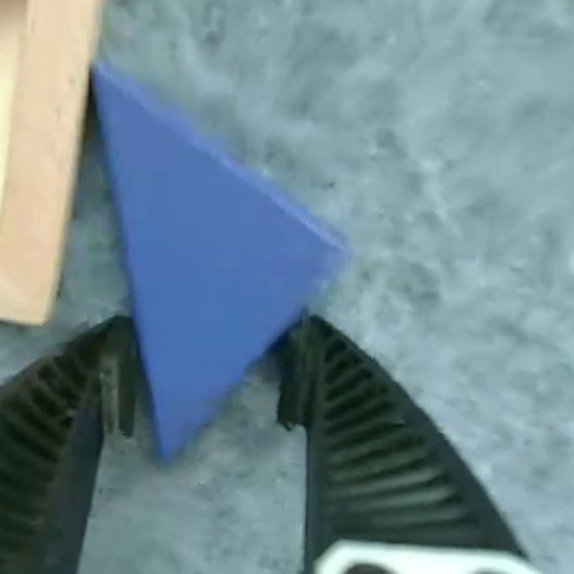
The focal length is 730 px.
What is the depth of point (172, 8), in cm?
10.7
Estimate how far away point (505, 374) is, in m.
0.122
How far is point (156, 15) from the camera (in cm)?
10.8
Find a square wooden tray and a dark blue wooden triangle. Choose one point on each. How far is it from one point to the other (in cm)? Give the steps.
Square wooden tray: pixel (63, 54), depth: about 10.1 cm
Dark blue wooden triangle: pixel (207, 243), depth: about 10.7 cm
Difference across the image: about 3.3 cm
Depth difference = 10.7 - 10.1 = 0.6 cm
Distance = sqrt(difference across the image^2 + depth difference^2) = sqrt(3.3^2 + 0.6^2) = 3.4 cm
